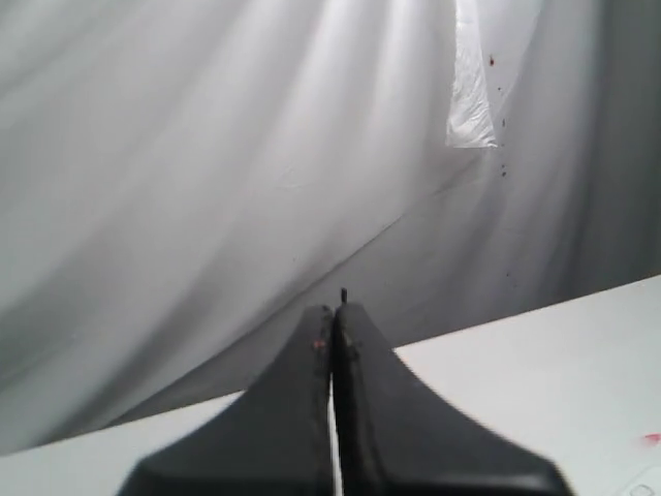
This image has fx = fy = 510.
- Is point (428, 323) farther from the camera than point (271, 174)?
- Yep
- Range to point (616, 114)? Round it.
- Around 48in.
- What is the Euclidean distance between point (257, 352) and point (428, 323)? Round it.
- Looks like 16in.
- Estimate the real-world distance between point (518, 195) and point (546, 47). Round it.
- Roughly 13in in a straight line.
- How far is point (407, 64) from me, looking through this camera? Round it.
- Point (407, 64) sits about 38in away.
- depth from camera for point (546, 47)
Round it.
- Looks like 43in.
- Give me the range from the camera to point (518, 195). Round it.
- Somewhere near 47in.
